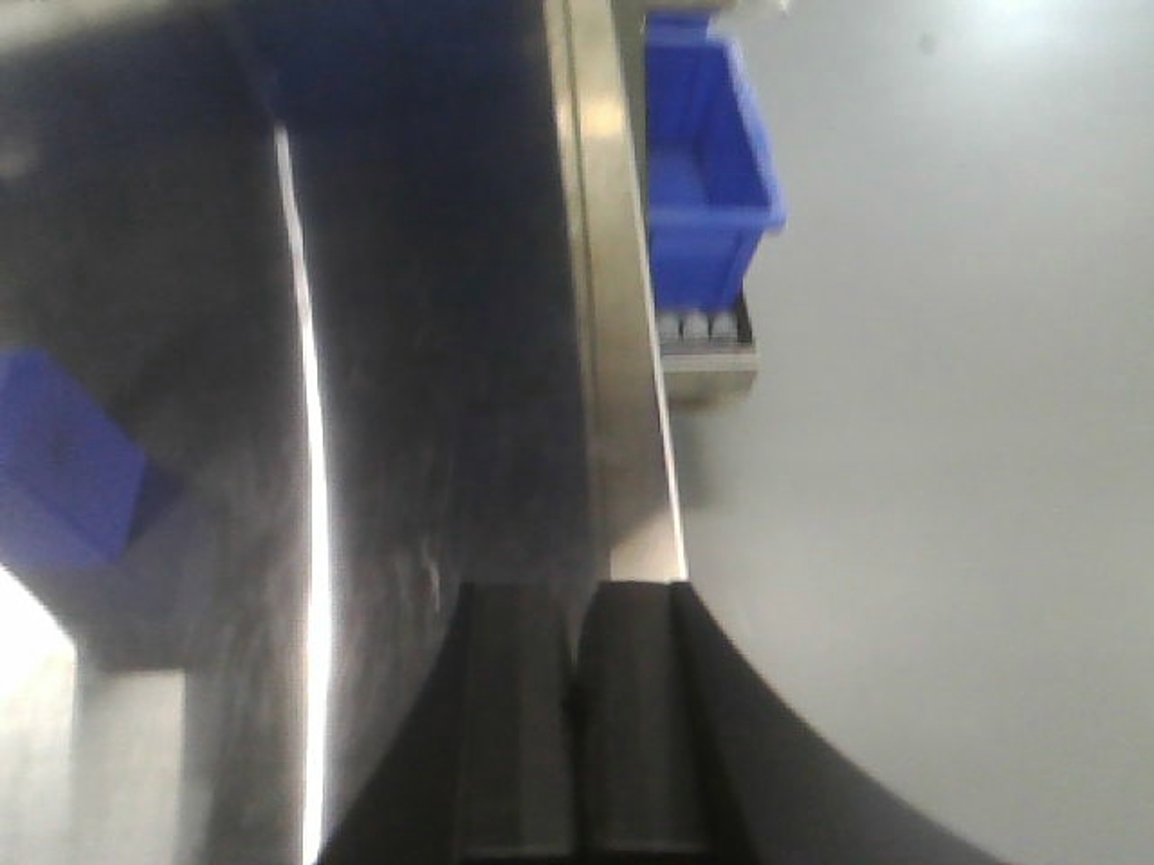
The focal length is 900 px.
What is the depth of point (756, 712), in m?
0.085
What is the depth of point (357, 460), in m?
0.309
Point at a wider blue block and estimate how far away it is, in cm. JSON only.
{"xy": [69, 467], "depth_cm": 28.6}
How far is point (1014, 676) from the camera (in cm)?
106.4
